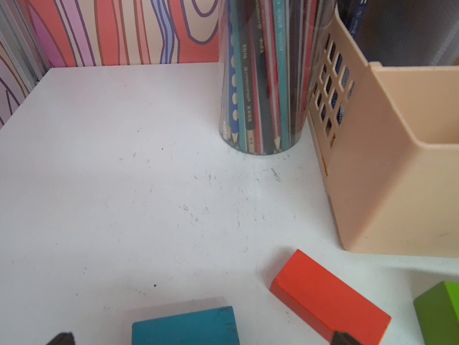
### With the gripper opened to 6cm, will the red block fit between the fingers? Answer yes or no.
yes

